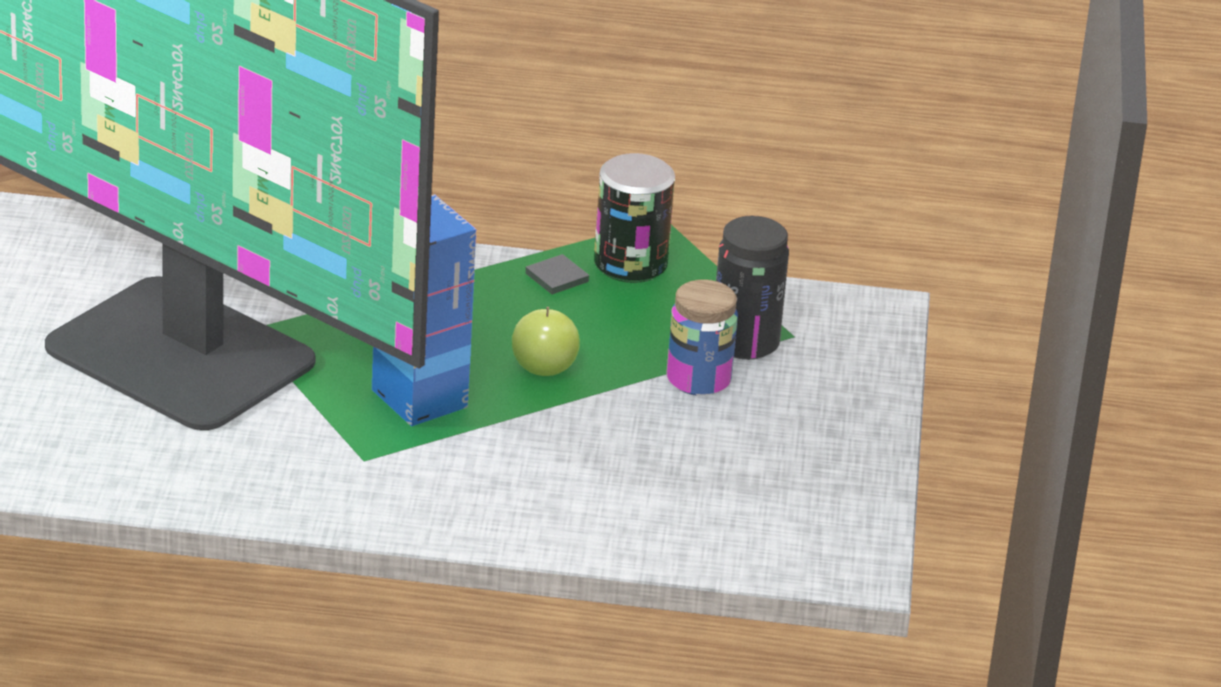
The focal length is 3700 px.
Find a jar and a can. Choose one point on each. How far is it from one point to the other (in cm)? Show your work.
Jar: at (755, 282), depth ≈ 350.8 cm
Can: at (634, 217), depth ≈ 361.9 cm
Offset in the image plane ≈ 13.2 cm
Depth offset = 361.9 − 350.8 = 11.1 cm
Total distance = √(offset in the image plane² + depth offset²) = √(13.2² + 11.1²) = 17.2 cm
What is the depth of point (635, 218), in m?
3.620
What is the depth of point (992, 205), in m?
5.566
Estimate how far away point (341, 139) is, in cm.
323.8
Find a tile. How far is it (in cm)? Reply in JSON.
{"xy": [556, 274], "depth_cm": 365.6}
